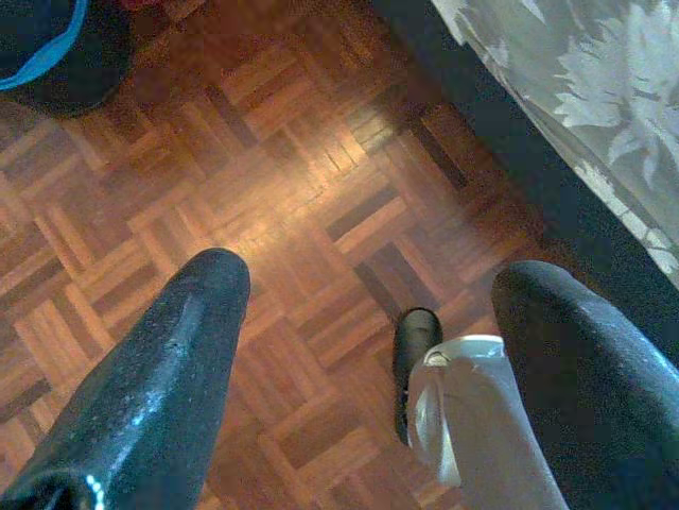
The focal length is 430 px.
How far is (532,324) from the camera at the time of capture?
8.7 cm

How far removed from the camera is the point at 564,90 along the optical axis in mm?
380

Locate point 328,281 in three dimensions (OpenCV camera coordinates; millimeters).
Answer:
(-20, 38, 655)

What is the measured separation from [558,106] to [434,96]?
0.284 meters

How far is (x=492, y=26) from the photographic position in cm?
39.3

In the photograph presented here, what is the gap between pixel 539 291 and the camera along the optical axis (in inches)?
3.34

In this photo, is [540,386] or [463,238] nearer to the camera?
[540,386]

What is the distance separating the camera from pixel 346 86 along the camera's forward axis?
0.668 metres

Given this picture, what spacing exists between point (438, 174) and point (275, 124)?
268 millimetres

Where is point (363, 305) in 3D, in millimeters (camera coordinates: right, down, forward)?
(33, 75, 649)

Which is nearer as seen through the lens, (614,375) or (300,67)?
(614,375)

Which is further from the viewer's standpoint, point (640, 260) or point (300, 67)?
point (300, 67)

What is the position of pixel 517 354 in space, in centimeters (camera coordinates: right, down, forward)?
(3.9, 2.2, 9.5)

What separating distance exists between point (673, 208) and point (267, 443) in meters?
0.591

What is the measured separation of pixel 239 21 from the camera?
2.258 feet

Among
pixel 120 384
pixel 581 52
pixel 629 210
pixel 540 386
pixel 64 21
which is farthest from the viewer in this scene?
pixel 64 21

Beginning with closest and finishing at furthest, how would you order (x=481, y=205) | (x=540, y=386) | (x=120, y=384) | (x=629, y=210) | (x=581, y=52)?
(x=120, y=384) < (x=540, y=386) < (x=581, y=52) < (x=629, y=210) < (x=481, y=205)

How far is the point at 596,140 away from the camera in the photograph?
0.389 meters

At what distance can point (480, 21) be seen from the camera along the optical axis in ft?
1.335

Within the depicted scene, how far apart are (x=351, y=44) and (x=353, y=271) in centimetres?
36.1

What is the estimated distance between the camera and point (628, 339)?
66 millimetres

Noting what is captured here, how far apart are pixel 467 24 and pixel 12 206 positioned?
2.493ft

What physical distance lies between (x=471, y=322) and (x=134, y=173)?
1.916 feet
